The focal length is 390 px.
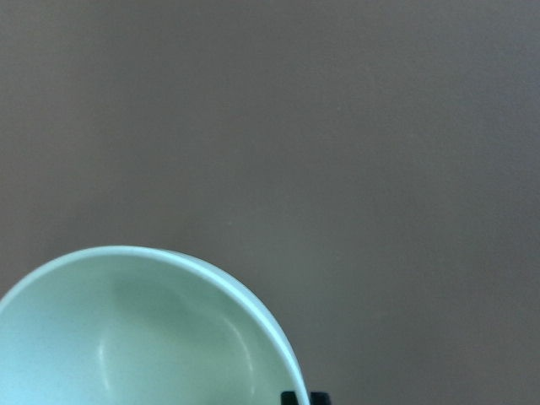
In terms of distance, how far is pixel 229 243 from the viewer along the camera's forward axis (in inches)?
7.29

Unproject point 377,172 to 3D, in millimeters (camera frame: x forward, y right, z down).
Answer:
(165, 45, -12)

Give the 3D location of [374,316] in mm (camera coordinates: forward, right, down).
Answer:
(169, 45, 50)

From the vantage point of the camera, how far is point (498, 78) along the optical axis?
0.15 metres

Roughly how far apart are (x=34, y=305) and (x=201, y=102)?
0.12 meters

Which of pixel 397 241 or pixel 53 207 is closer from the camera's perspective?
pixel 397 241

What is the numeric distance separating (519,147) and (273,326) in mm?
126

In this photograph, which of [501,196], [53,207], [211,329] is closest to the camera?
[501,196]

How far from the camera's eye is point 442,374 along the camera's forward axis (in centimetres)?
16.3

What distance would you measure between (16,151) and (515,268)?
252 millimetres

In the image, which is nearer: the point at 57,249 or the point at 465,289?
the point at 465,289

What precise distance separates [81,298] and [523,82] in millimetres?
205

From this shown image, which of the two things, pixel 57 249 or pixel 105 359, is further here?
pixel 57 249

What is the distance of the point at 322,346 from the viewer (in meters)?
0.18

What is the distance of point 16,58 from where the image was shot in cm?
21.2

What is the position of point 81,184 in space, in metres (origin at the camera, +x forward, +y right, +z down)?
(0.206, -0.100, -0.009)

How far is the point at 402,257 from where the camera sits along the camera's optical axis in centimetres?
16.4

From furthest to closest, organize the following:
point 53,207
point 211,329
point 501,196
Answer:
1. point 53,207
2. point 211,329
3. point 501,196

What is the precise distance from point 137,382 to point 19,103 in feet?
0.53

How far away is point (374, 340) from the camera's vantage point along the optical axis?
0.556 feet

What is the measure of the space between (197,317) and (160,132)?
91 millimetres

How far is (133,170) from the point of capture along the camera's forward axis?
0.20 metres

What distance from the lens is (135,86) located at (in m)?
0.19
